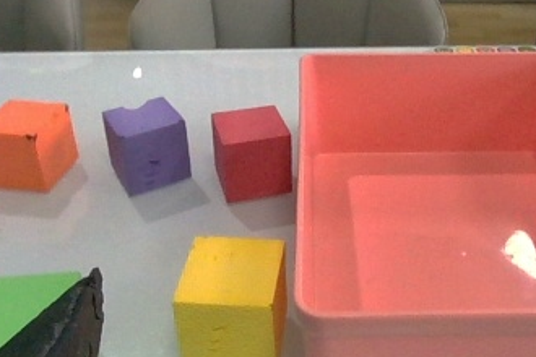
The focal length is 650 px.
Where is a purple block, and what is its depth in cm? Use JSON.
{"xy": [148, 145], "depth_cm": 56.6}
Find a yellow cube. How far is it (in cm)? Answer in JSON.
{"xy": [231, 294], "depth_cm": 38.2}
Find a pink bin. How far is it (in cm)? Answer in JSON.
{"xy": [488, 210], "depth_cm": 55.2}
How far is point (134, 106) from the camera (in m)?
0.74
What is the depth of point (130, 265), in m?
0.51
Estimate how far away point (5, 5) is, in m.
1.06
